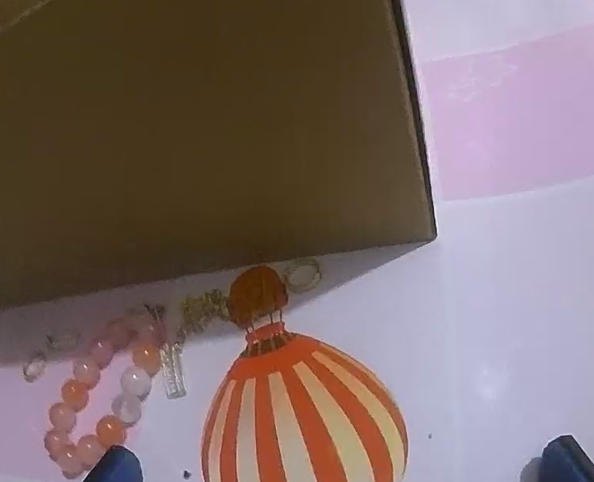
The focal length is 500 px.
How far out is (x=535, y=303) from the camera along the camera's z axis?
129mm

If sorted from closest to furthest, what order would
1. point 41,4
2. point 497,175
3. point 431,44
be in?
point 41,4 < point 497,175 < point 431,44

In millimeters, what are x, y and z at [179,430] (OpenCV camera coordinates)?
(-37, 57, 142)

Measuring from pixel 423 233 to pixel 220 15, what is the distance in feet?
0.30

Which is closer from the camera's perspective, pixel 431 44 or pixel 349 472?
pixel 349 472

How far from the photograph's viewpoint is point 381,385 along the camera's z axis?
131 mm

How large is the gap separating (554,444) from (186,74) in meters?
0.12

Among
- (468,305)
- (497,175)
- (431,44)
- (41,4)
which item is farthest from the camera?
(431,44)

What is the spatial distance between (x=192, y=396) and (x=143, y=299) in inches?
1.95

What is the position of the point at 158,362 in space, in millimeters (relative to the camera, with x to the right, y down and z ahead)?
(-48, 40, 161)

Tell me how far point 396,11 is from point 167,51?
0.05 m

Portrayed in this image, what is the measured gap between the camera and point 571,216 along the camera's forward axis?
0.461ft

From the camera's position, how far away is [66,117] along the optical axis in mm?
119

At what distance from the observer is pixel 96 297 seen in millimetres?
191

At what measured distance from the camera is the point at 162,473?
0.14m

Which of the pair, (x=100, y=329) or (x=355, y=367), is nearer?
(x=355, y=367)

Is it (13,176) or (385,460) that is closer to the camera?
(385,460)

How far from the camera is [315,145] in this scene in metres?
0.13

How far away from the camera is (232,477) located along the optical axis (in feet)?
0.42

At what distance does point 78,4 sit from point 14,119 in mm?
43

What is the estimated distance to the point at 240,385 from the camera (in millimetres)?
145

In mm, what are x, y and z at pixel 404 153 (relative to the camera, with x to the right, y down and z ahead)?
(28, -24, 129)

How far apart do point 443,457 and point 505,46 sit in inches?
7.43
